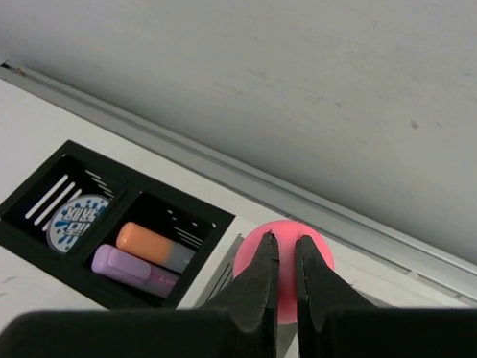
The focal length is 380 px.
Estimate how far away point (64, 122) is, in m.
0.547
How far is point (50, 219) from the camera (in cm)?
35.1
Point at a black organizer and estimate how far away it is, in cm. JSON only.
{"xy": [130, 197], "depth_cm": 31.9}
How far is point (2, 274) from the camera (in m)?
0.421
